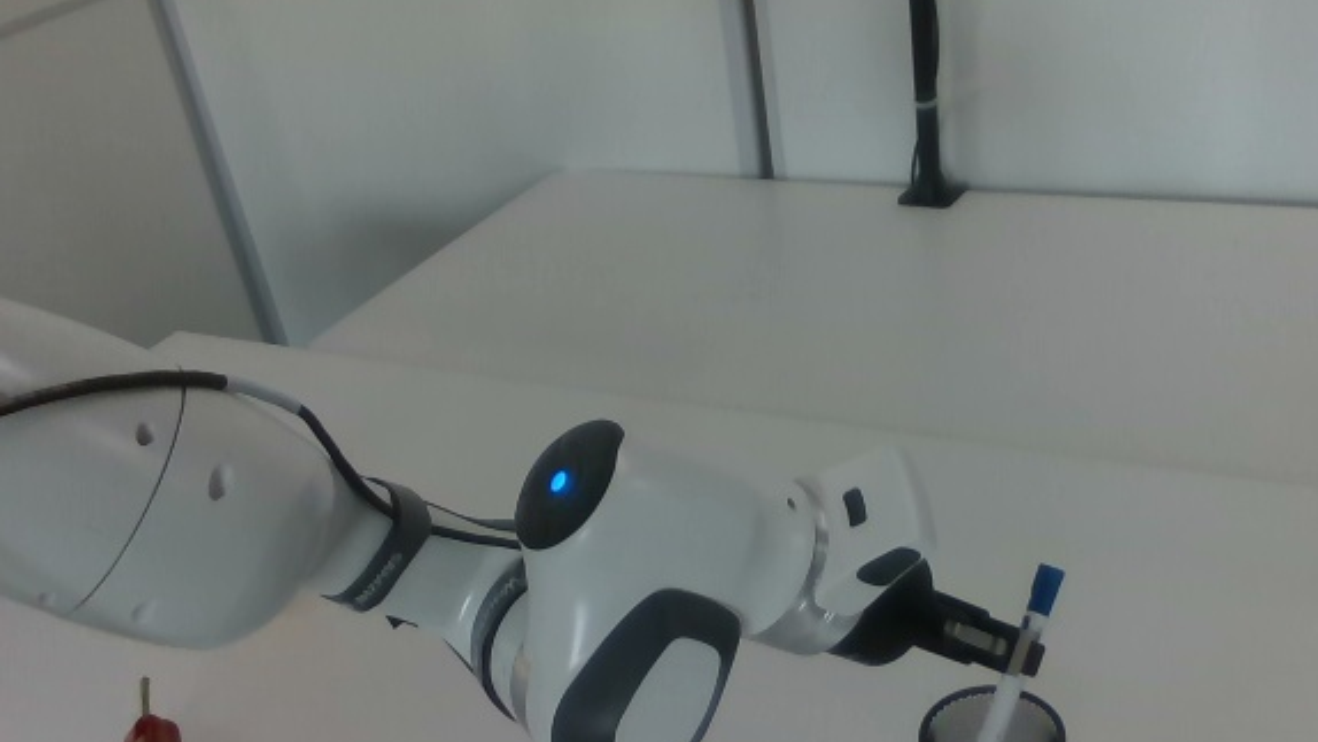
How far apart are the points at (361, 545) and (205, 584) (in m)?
0.157
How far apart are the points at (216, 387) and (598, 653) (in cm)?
21.1
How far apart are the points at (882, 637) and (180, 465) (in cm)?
38.3
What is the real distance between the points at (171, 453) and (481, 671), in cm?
24.5
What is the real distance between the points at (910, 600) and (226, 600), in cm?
36.5
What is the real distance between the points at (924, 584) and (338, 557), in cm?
31.0
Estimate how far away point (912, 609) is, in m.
0.757
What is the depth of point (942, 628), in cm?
77.3
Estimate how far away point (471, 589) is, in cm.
73.4
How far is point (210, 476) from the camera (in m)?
0.521
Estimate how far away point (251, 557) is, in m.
0.535
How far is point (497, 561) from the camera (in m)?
0.738
